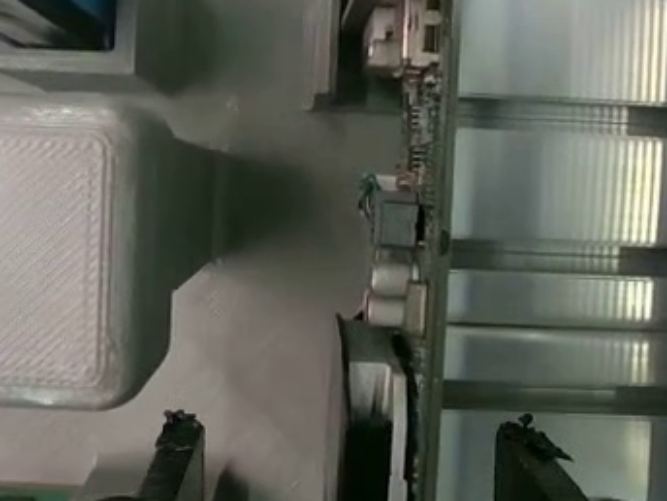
| more remote of the point at (169, 14) and the point at (357, 375) | the point at (169, 14) |
| the point at (169, 14)–the point at (313, 216) distance | 6.5 centimeters |
| depth offset the point at (210, 434) relative to the point at (142, 119) | 14.3 centimeters |
| distance the point at (142, 119) to the point at (210, 59) | 13.9 centimeters |
| the point at (210, 59) distance from viewpoint | 20.2 centimeters |
| the point at (313, 216) depth (from camera) | 20.8 centimeters |
